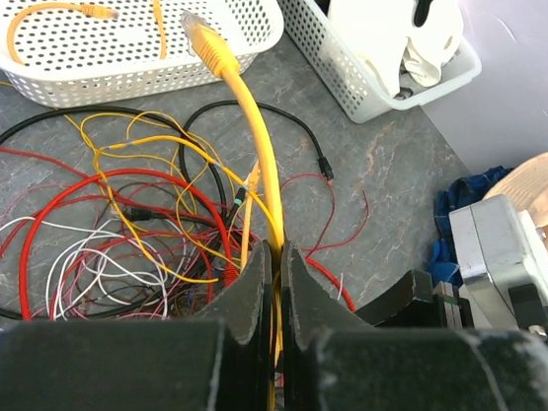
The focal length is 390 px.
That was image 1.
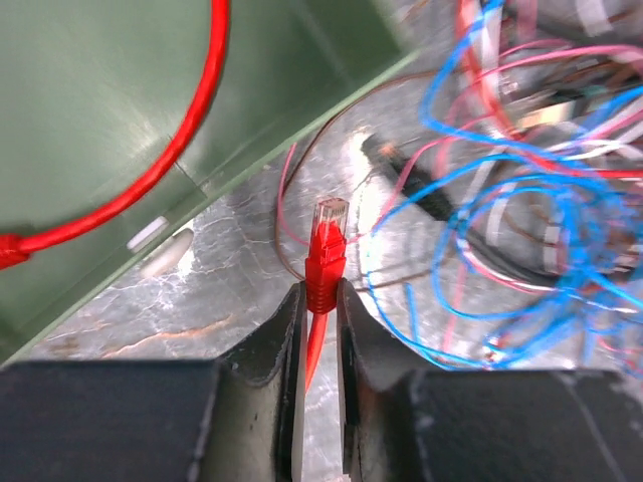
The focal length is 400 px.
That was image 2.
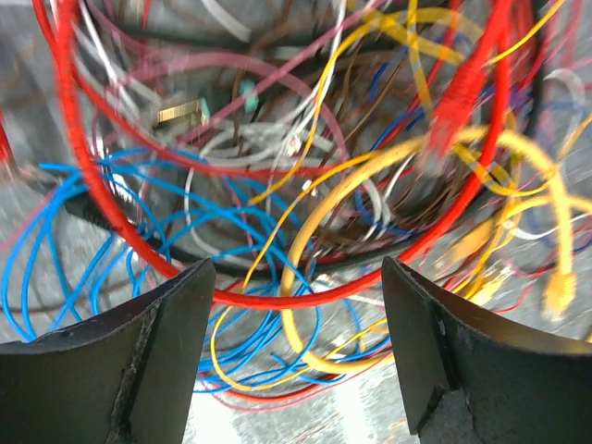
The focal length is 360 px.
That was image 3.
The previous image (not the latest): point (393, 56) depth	0.10m
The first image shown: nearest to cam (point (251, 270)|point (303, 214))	point (251, 270)
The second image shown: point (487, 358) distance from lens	0.22m
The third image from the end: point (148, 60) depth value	0.51m
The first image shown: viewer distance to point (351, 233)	0.53m
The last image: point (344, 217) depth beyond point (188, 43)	0.04m
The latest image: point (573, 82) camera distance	0.20m
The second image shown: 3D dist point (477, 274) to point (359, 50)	0.13m
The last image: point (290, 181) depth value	0.16m
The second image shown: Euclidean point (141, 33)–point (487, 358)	0.22m
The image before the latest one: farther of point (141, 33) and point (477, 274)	point (477, 274)
